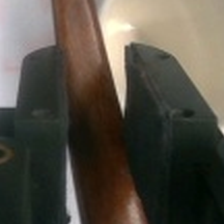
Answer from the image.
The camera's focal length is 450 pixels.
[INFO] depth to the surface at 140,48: 95mm.
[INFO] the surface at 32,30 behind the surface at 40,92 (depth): 124mm.
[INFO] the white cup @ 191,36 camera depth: 187mm.
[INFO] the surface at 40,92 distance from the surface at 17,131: 10mm.
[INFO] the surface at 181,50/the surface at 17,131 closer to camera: The surface at 17,131.
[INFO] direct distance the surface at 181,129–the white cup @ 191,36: 121mm.
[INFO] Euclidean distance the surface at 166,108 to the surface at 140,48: 24mm.
